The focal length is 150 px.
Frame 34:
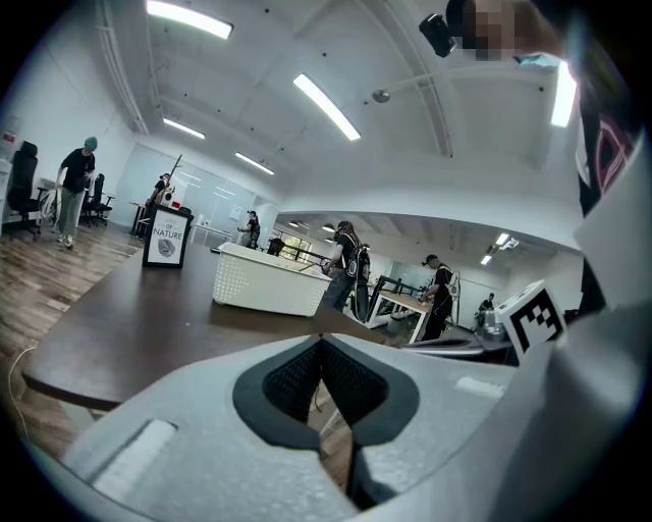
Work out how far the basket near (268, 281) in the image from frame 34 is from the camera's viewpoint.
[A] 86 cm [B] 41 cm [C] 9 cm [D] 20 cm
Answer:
B
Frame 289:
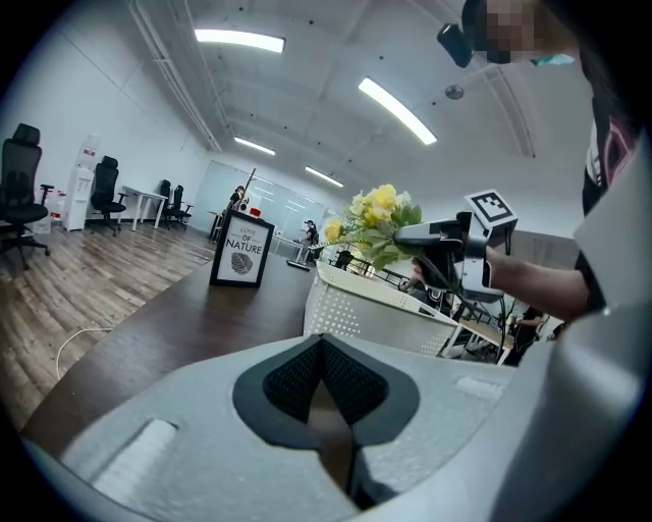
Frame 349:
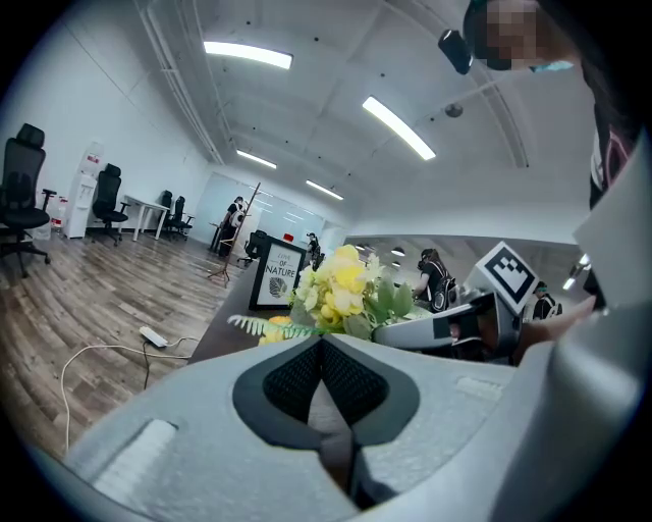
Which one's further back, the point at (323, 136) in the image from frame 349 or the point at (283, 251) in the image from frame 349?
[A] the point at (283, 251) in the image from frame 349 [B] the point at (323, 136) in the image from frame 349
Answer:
B
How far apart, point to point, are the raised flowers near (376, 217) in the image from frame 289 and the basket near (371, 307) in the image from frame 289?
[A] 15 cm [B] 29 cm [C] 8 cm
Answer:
A
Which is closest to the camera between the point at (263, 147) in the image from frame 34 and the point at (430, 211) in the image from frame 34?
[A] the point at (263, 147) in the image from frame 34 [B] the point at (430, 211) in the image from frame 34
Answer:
B
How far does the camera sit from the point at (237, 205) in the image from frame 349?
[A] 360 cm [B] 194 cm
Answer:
A
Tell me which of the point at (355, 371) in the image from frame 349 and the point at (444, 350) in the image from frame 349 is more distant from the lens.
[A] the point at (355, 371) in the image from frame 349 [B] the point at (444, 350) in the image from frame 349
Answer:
B
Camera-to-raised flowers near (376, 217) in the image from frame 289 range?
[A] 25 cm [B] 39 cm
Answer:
A
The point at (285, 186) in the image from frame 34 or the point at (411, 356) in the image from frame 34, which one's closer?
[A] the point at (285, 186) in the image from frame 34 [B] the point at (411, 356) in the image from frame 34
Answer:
B
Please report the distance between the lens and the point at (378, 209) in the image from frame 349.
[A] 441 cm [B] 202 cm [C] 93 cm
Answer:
A
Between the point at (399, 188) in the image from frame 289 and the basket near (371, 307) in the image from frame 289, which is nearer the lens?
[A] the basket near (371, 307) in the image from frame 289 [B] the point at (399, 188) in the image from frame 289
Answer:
A
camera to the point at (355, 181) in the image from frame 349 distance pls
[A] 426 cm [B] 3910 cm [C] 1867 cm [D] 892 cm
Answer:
A
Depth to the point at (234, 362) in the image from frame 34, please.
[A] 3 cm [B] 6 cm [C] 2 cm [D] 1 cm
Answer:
B
